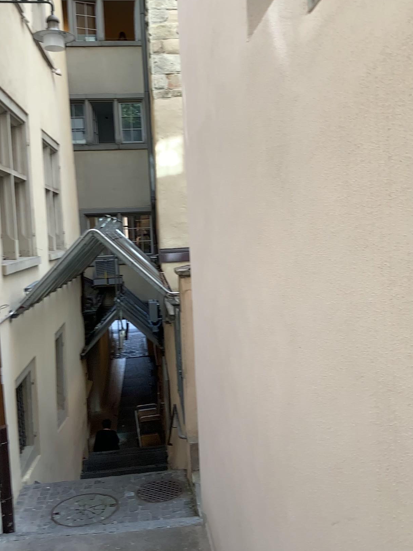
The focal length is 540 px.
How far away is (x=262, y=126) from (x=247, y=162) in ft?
0.84

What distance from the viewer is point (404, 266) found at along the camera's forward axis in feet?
2.76

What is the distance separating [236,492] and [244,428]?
19.4 inches

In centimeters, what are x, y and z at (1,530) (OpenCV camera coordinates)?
(-160, 198, 432)

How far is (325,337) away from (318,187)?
1.11 feet

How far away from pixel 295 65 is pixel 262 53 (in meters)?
0.35

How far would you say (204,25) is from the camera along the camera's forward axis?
2.76 m

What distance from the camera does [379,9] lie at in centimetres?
86

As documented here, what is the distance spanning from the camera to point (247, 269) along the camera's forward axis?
205 cm

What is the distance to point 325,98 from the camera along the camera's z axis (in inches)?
44.3

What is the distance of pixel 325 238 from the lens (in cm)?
119

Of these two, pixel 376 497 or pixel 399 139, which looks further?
pixel 376 497

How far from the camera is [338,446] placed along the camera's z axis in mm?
1194

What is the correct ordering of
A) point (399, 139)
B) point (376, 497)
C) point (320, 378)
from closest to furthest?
point (399, 139) → point (376, 497) → point (320, 378)

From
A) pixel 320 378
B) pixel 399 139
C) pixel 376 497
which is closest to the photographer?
pixel 399 139

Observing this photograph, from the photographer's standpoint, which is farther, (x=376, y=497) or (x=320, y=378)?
(x=320, y=378)

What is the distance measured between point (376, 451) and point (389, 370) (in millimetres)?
176

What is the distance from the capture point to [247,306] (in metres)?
2.09

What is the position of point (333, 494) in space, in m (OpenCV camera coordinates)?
(0.29, 0.50, 1.25)

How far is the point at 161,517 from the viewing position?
453 cm

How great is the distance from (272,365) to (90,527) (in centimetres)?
335

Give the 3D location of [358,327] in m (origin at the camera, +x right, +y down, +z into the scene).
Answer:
(0.29, 0.10, 1.04)
